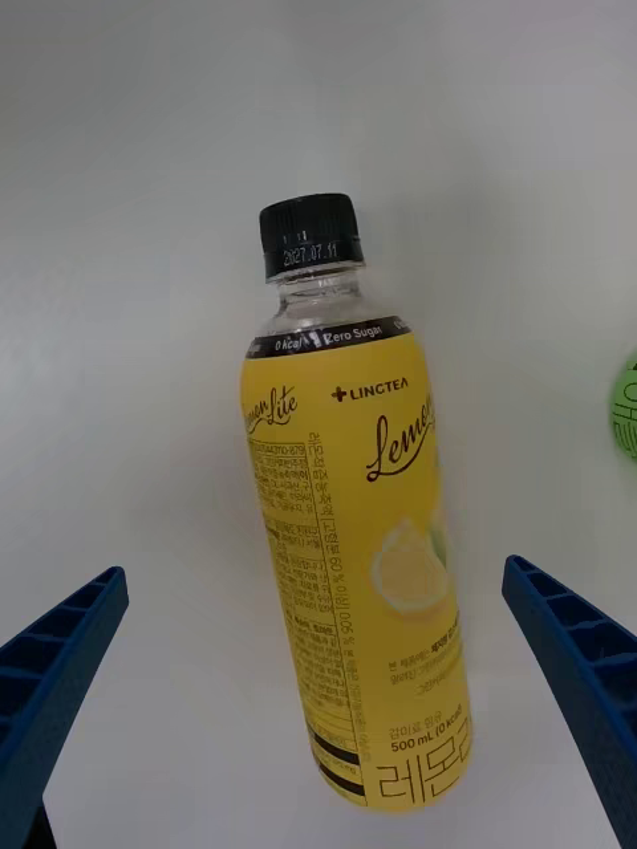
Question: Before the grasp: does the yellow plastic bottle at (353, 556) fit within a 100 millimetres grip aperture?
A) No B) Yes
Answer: B

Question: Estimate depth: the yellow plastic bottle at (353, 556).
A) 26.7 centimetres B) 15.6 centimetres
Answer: B

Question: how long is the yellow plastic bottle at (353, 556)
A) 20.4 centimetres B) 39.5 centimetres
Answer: A

